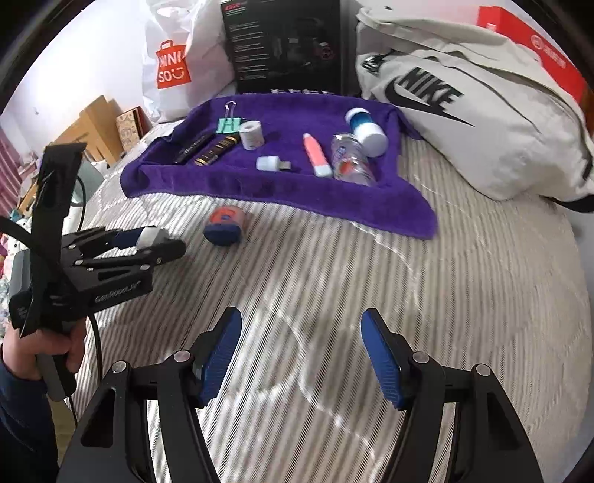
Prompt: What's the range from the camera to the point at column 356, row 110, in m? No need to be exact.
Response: 0.25 m.

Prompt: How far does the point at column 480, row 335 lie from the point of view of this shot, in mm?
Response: 139 mm.

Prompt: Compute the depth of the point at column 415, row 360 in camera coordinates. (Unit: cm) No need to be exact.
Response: 7 cm.

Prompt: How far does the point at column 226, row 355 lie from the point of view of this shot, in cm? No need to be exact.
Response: 9 cm.

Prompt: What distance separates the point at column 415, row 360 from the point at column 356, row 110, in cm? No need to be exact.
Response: 29 cm.

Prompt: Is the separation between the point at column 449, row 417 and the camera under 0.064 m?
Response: Nope.

